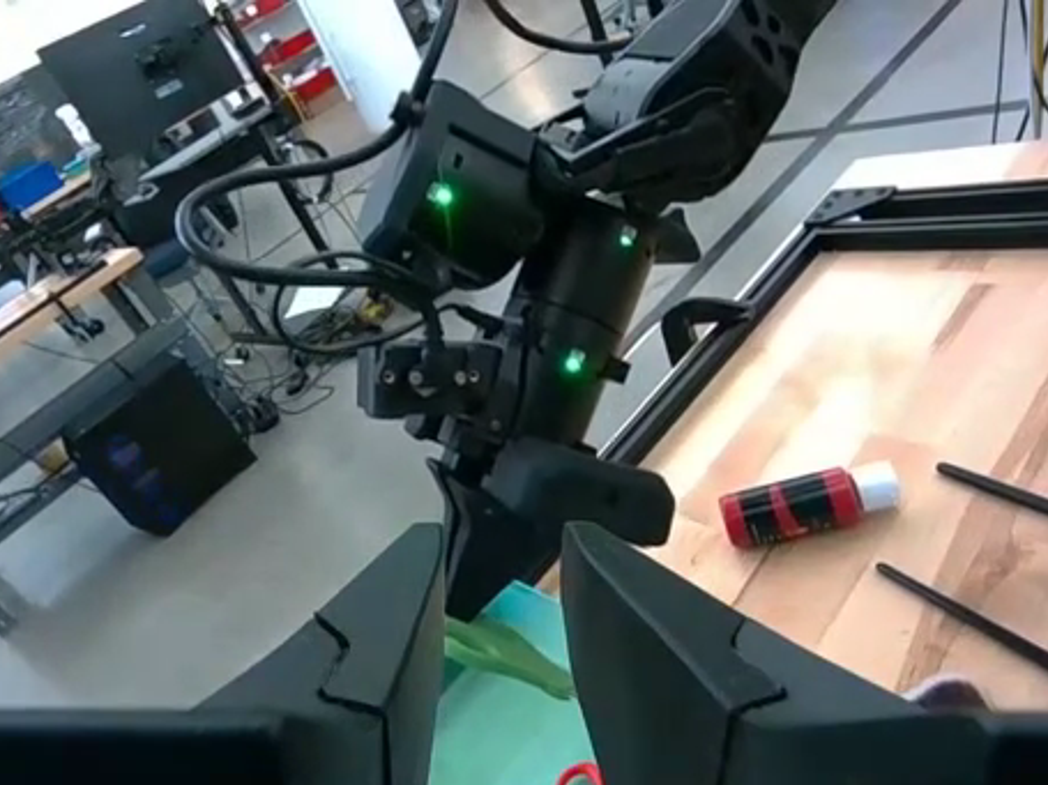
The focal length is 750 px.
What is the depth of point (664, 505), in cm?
27.7
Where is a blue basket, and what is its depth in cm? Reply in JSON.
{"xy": [28, 183], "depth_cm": 384.2}
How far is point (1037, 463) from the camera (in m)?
0.424
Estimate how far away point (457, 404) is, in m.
0.313
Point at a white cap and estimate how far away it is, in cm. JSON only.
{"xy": [878, 484], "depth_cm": 43.2}
